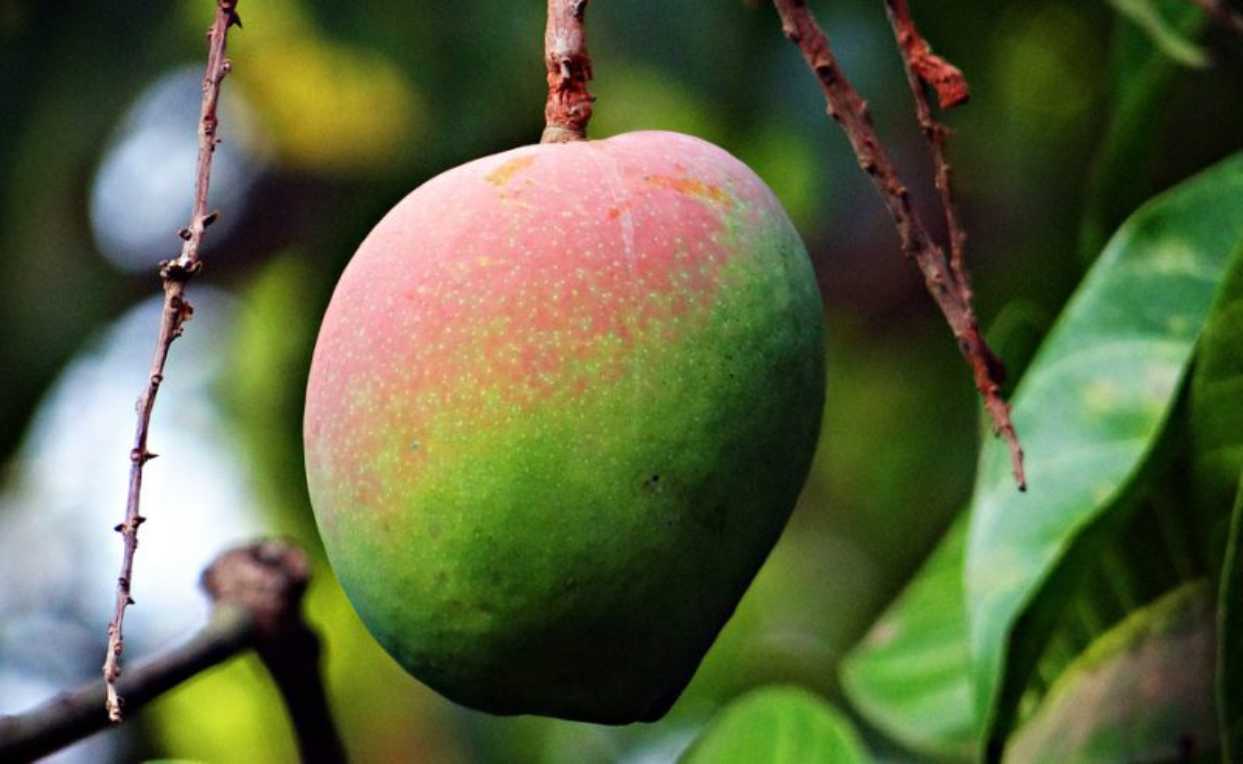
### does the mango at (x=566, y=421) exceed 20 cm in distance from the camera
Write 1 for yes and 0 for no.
1

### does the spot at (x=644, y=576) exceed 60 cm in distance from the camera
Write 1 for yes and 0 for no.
0

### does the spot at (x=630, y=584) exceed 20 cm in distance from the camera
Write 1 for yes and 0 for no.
1

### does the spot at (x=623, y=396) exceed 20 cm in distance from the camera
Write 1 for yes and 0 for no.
1

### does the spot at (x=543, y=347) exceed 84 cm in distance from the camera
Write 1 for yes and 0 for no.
0

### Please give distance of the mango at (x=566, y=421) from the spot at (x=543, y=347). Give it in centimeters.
1.3 cm.

